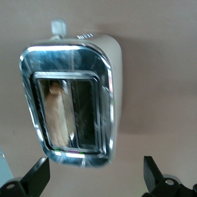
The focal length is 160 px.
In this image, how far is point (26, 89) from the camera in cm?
27.4

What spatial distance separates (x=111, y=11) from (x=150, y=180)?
353 millimetres

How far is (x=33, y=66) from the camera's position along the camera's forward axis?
0.819 feet

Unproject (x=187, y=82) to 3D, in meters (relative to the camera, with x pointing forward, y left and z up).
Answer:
(0.389, -0.226, 0.041)

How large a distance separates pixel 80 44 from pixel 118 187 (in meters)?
0.58

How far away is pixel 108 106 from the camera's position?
0.26 metres

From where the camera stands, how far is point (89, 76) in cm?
23.8

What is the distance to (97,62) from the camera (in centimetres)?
22.8

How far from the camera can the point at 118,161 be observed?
0.55 metres

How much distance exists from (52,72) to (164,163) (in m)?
0.47

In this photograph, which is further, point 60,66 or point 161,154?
point 161,154

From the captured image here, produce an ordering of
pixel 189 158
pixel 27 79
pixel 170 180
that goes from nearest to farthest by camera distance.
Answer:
1. pixel 170 180
2. pixel 27 79
3. pixel 189 158

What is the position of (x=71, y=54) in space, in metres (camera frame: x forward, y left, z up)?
(0.229, 0.038, 0.062)

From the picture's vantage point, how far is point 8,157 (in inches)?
25.95

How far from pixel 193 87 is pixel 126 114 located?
19.0cm

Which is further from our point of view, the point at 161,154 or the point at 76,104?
the point at 161,154

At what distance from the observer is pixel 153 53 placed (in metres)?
0.38
